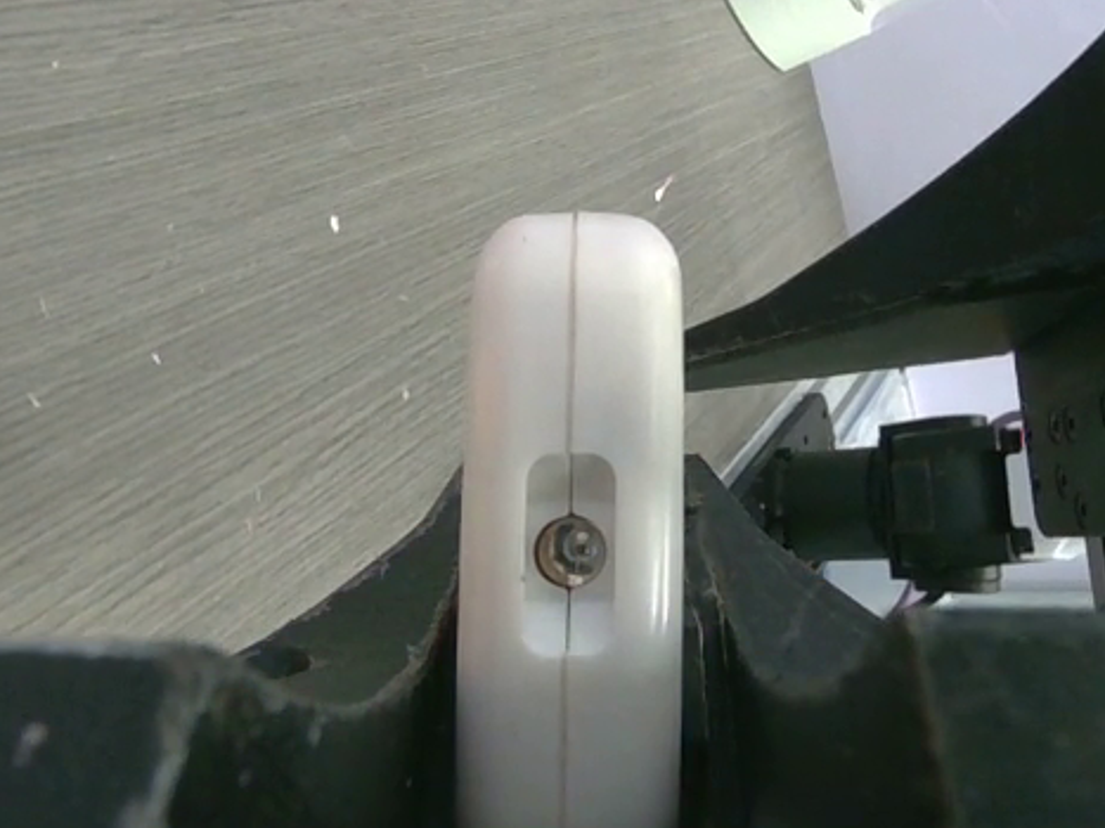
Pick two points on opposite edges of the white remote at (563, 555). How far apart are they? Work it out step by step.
True size ≈ 1.8 cm
Edge pixels: (460, 555), (682, 555)
Size in pixels = 682 - 460 = 222 px
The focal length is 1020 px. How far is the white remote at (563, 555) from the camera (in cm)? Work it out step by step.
Depth = focal length × true size / size in pixels = 1020 × 1.8 / 222 = 8.3 cm
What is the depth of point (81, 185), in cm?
25.9
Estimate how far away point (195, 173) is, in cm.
28.9
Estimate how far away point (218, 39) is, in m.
0.302
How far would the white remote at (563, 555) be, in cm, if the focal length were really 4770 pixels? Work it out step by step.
Depth = focal length × true size / size in pixels = 4770 × 1.8 / 222 = 38.7 cm
